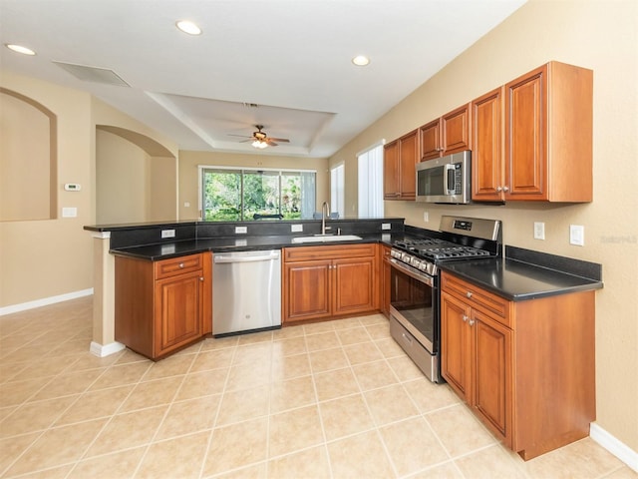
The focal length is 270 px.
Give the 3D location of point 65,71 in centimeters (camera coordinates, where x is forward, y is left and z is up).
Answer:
(301, 279, 185)

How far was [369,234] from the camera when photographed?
364 centimetres

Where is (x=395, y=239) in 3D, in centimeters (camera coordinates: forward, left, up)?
(304, -85, -1)

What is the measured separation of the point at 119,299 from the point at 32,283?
213 centimetres

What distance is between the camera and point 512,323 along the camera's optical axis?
4.25 ft

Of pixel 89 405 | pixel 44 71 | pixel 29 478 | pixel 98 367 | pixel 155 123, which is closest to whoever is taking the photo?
pixel 29 478

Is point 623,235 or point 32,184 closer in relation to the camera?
point 623,235

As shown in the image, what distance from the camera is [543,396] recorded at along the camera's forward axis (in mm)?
1352

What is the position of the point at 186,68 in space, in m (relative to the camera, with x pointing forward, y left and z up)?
(2.78, 1.34, 1.74)

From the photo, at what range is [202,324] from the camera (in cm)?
257

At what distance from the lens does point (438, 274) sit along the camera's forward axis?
1879mm

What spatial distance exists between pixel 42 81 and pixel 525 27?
4961mm

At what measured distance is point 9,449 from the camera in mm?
1420

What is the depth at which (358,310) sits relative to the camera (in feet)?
10.1

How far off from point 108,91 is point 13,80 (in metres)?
0.88

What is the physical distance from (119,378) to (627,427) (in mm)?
3087

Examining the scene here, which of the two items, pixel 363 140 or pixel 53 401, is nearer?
pixel 53 401

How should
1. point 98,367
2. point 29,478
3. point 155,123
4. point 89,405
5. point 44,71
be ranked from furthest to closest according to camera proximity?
point 155,123
point 44,71
point 98,367
point 89,405
point 29,478

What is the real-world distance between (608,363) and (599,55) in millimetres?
1614

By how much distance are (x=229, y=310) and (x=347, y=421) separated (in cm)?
149

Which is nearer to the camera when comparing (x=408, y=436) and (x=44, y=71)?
(x=408, y=436)

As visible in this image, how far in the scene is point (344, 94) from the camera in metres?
3.35

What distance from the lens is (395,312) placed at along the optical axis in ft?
8.34
